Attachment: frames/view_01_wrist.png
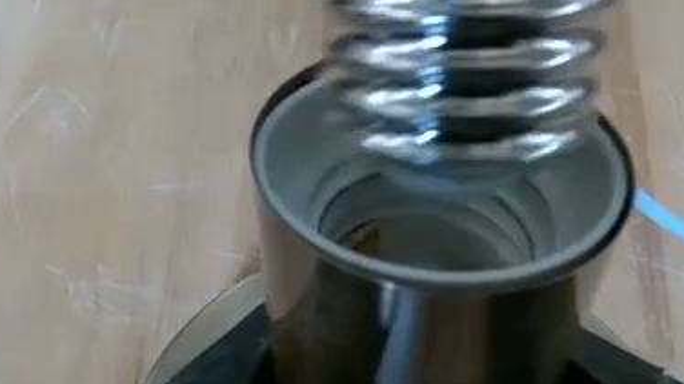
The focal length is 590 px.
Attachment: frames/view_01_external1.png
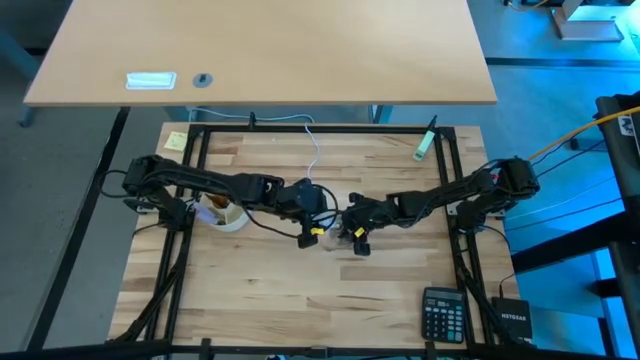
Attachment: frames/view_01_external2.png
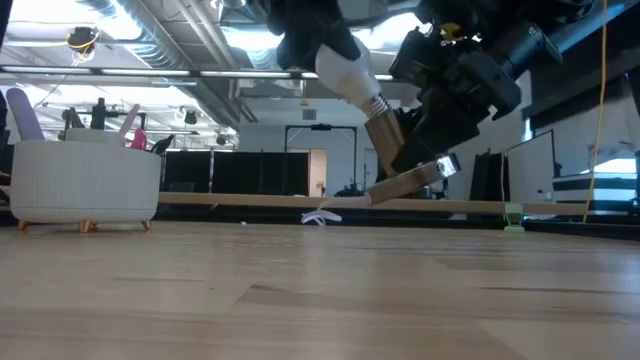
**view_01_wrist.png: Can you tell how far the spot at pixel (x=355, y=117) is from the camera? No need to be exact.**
0.06 metres

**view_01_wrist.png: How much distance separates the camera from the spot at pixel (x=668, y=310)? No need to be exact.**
0.18 metres

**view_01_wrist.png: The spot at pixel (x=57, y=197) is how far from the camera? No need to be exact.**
0.20 metres

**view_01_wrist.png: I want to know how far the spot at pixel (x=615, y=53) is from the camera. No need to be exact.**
0.22 metres

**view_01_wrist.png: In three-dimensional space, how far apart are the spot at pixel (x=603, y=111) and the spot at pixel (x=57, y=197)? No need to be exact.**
0.19 metres

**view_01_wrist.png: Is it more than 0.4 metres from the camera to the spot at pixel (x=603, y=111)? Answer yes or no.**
no

